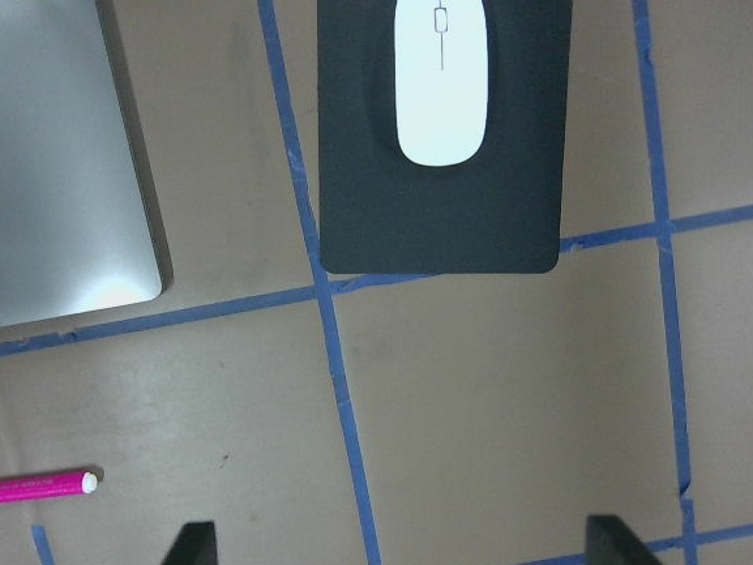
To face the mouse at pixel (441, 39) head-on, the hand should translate four centimetres to the right and twenty centimetres up.
